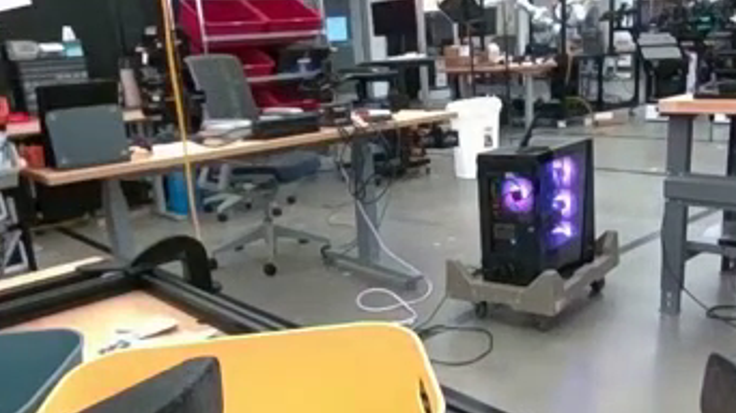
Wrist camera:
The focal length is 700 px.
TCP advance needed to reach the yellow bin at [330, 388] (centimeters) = 29.1
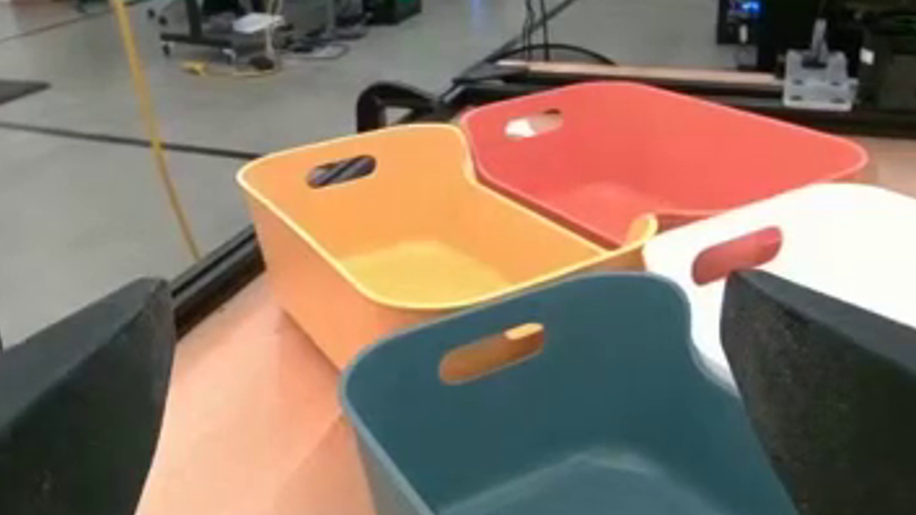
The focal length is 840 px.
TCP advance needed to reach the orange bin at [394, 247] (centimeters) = 39.4
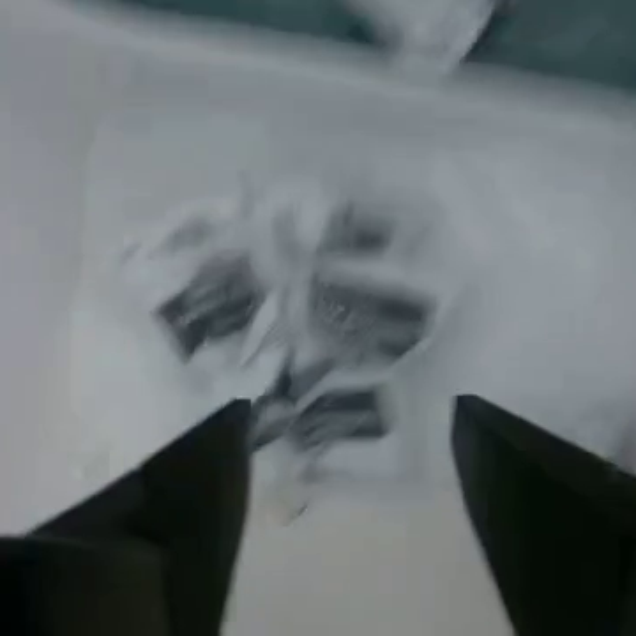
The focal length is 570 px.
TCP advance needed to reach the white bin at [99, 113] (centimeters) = 8.9
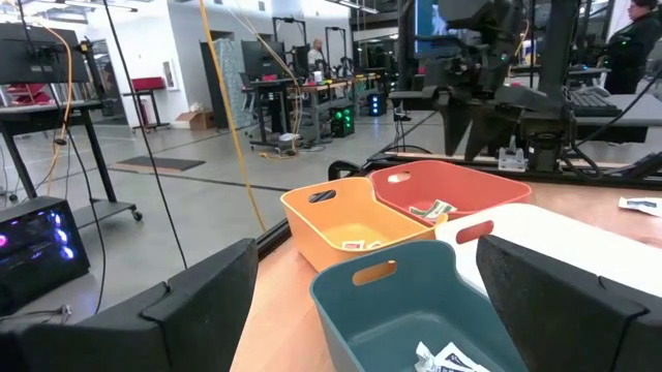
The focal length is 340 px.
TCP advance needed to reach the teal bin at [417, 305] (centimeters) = 18.4
